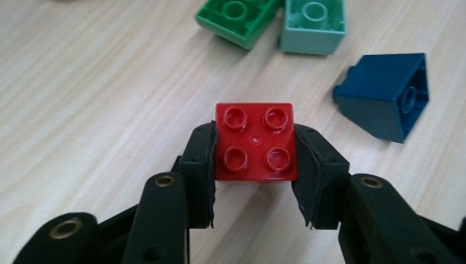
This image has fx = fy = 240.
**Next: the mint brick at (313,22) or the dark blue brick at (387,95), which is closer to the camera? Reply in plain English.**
The dark blue brick is closer to the camera.

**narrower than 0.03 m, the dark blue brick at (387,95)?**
no

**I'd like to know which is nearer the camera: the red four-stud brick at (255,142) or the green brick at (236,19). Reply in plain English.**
The red four-stud brick, it seems.

